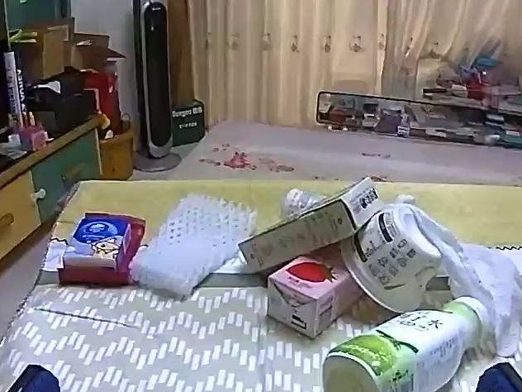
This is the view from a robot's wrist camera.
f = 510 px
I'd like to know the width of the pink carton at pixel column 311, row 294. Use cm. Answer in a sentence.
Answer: The pink carton at pixel column 311, row 294 has a width of 6.6 centimetres.
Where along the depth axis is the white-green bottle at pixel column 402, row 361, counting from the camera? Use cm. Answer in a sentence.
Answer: The z-distance from the camera to the white-green bottle at pixel column 402, row 361 is 30.3 centimetres.
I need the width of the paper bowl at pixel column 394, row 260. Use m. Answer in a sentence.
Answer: The paper bowl at pixel column 394, row 260 is roughly 0.071 metres across.
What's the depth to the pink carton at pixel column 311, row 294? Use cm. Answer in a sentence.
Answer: In this image, the depth of the pink carton at pixel column 311, row 294 is roughly 39.9 centimetres.
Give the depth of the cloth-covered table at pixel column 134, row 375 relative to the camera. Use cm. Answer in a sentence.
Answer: From the viewpoint of this photo, the cloth-covered table at pixel column 134, row 375 is 37.2 centimetres away.
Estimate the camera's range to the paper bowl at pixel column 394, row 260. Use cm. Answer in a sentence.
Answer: The range from the camera to the paper bowl at pixel column 394, row 260 is 41.1 centimetres.
